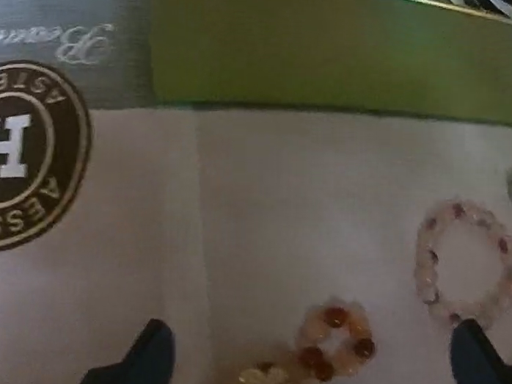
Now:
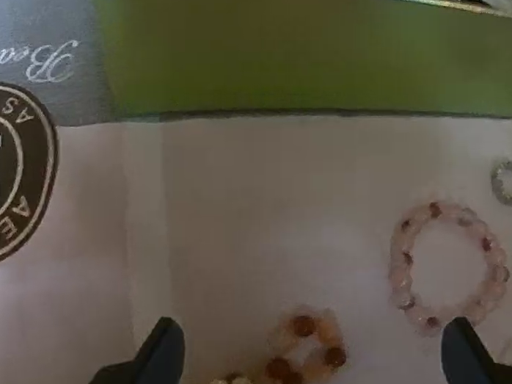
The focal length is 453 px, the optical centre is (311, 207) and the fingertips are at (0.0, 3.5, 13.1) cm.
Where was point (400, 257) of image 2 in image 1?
[426, 254]
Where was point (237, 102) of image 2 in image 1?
[273, 96]
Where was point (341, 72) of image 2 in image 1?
[378, 72]
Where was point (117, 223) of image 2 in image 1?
[152, 209]
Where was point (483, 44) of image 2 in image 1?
[503, 54]
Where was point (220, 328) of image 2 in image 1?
[254, 317]
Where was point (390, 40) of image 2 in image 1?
[421, 45]
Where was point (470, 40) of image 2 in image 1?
[492, 50]
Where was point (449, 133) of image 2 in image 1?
[470, 138]
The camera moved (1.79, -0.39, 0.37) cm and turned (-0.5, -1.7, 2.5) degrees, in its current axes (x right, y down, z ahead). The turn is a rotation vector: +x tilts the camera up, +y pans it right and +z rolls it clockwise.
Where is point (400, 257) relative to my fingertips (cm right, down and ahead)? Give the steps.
Match in image 1: (426, 254)
Lens distortion: small
Without the rotation = (426, 254) rotated by (0.5, 1.7, -2.5) degrees = (442, 245)
Shift in x = 442 − 400 = 42 px
Pixels from centre = 442 − 311 = 131 px
Depth = (focal length × move right − pixels from centre × move ahead) ÷ shift = (453 × 1.79 − 131 × 0.37) ÷ 42 = (810.87 − 48.47) ÷ 42 = 762.4 ÷ 42 = 18.2 cm
Right of the camera = (x − centre x) × depth ÷ focal length = (400 − 311) × 18.2 ÷ 453 = 3.6 cm
Down from the camera = (y − centre y) × depth ÷ focal length = (257 − 207) × 18.2 ÷ 453 = 2.0 cm
From the fingertips = (right, down, depth) − fingertips = (3.6, 2.0, 18.2) − (0.0, 3.5, 13.1) = (3.6, -1.5, 5.1) cm
Would the fingertips close on that exact spot? no
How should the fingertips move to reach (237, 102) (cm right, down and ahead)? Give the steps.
Match in image 1: (273, 96)
Lens distortion: small
Without the rotation = (273, 96) rotated by (0.5, 1.7, -2.5) degrees = (282, 94)
Shift in x = 282 − 237 = 45 px
Pixels from centre = 282 − 311 = -29 px
Depth = (focal length × move right − pixels from centre × move ahead) ÷ shift = (453 × 1.79 − (-29) × 0.37) ÷ 45 = (810.87 − (-10.73)) ÷ 45 = 821.6 ÷ 45 = 18.3 cm
Right of the camera ≈ -3.1 cm
Down from the camera ≈ -4.4 cm
From the fingertips = (right, down, depth) − fingertips = (-3.1, -4.4, 18.3) − (0.0, 3.5, 13.1) = (-3.1, -7.9, 5.2) cm
Would the fingertips close on that exact spot? no
